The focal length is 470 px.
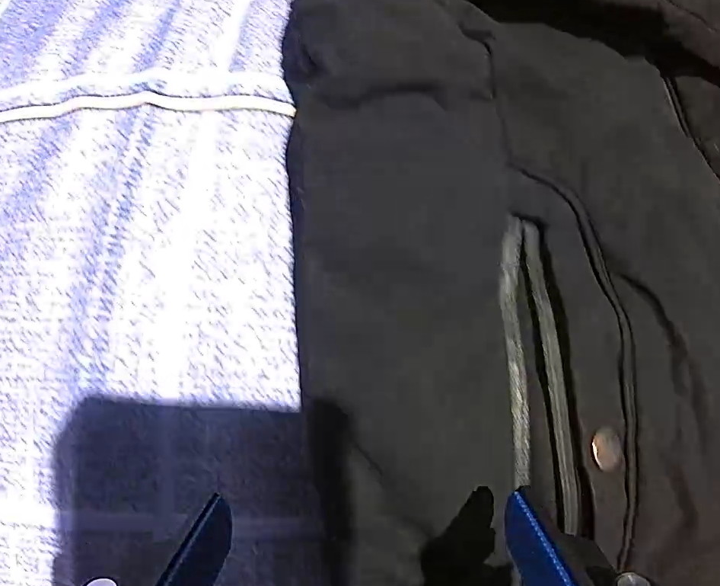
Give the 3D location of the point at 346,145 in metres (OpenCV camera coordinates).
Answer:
(-0.005, -0.051, 0.157)

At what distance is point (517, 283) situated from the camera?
147 mm

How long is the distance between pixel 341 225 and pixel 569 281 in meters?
0.080

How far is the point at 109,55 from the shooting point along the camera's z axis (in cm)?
17.2

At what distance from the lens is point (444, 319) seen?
13.9 cm

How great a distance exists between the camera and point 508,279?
0.147m

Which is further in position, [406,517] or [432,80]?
[432,80]

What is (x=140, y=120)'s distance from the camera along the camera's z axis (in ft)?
0.554

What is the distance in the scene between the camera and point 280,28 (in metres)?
0.190

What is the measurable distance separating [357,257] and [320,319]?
2.2 cm

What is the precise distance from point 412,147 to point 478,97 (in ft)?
0.139

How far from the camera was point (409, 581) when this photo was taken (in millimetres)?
116

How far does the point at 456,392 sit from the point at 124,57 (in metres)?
0.196

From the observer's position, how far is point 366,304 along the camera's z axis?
0.461ft

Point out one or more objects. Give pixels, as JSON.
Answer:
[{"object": "black jacket", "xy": [638, 237]}]

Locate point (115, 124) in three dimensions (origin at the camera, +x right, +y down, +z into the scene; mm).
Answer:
(-100, -73, 166)
